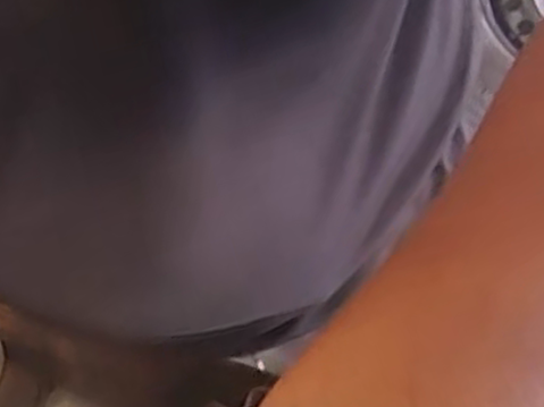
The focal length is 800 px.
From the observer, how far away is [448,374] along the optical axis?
16.5 cm

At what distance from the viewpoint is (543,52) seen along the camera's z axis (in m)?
0.226

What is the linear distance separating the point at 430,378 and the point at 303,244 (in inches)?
8.39

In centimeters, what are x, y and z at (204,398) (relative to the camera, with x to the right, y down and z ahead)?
(-4.5, 13.1, 53.5)

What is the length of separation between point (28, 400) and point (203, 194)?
0.306m

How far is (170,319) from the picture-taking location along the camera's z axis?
384mm

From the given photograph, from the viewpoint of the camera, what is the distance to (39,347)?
53.9cm

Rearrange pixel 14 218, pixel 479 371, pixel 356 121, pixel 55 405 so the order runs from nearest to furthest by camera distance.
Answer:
pixel 479 371
pixel 14 218
pixel 356 121
pixel 55 405

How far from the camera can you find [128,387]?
545 millimetres

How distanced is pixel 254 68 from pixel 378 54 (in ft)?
0.298

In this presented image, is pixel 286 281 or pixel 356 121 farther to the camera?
pixel 286 281

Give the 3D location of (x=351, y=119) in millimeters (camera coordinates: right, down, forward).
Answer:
(35, -37, 357)

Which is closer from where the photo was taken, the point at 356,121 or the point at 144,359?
the point at 356,121

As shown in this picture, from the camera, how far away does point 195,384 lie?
1.766 ft

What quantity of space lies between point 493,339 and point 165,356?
1.335 feet

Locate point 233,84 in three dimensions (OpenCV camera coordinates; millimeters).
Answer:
(-13, -41, 273)

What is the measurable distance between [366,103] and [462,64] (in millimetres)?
122

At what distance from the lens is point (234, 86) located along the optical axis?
0.900ft

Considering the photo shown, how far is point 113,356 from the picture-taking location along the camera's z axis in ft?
1.775

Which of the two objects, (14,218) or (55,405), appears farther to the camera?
(55,405)

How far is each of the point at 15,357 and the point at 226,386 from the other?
0.147m

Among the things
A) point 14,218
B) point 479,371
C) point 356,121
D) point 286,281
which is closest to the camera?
point 479,371

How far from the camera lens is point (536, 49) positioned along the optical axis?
0.230 metres
